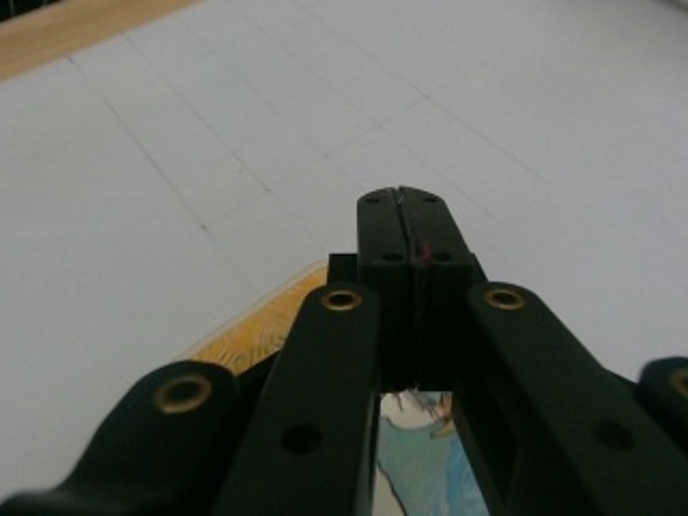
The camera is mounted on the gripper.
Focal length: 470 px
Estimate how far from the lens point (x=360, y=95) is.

It's roughly 23.4 centimetres from the lens.

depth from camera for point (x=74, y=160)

Approximately 22.2 centimetres.

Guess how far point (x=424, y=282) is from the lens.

Maybe 8.3 centimetres.

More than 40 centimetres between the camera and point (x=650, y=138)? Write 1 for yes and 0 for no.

0

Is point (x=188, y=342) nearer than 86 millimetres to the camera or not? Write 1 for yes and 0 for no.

0

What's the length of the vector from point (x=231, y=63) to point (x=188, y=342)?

Roughly 16.1 centimetres.

